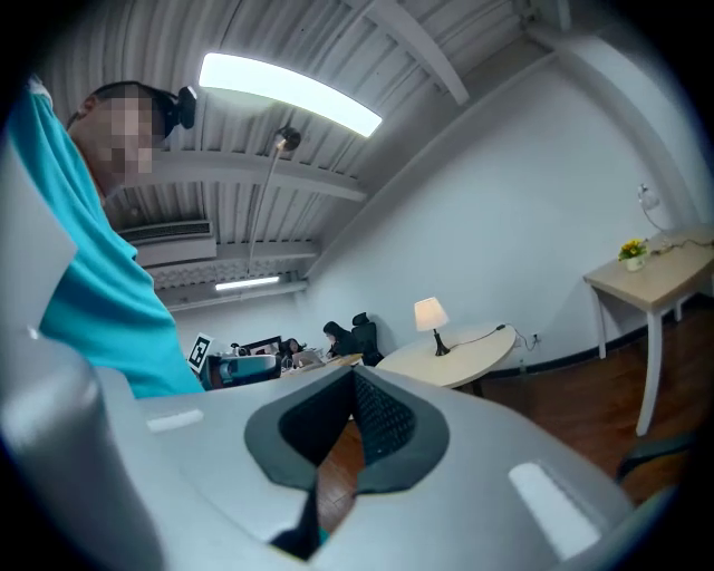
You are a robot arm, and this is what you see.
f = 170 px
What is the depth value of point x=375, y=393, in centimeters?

7.9 cm

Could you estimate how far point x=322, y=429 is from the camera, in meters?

0.073 m

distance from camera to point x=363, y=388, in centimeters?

9.0 cm

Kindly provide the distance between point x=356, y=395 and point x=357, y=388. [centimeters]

0.6 cm

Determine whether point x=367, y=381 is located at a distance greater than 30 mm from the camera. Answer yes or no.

Yes

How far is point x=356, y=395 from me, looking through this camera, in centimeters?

9.6 cm

